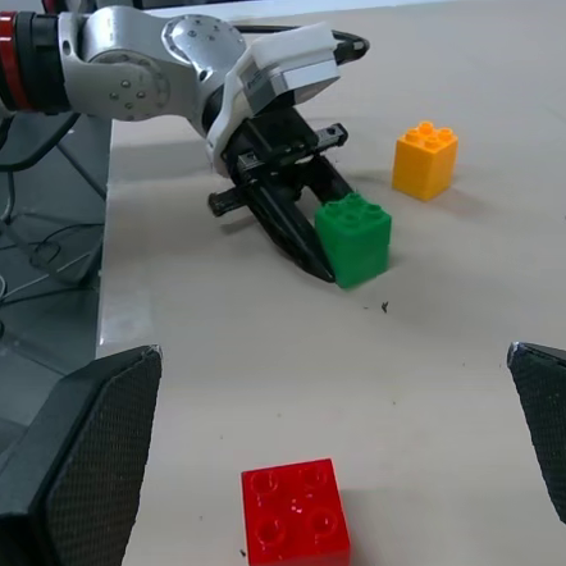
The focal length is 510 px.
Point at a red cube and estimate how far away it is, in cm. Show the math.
Pixel: (299, 548)
Edges: (247, 538), (345, 523)
Span in pixels = sqrt((345 - 247)^2 + (538 - 523)^2) = 99 px
Physical span: about 3.0 cm
Distance from the camera = focal length * physical span / span in pixels = 510 * 3.0 / 99 = 15.5 cm
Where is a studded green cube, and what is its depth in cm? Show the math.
Pixel: (352, 226)
Edges: (344, 199), (374, 275)
Span in pixels = sqrt((374 - 344)^2 + (275 - 199)^2) = 82 px
Physical span: about 4.6 cm
Distance from the camera = focal length * physical span / span in pixels = 510 * 4.6 / 82 = 28.6 cm
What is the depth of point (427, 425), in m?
0.22
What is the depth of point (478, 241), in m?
0.31
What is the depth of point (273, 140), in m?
0.29
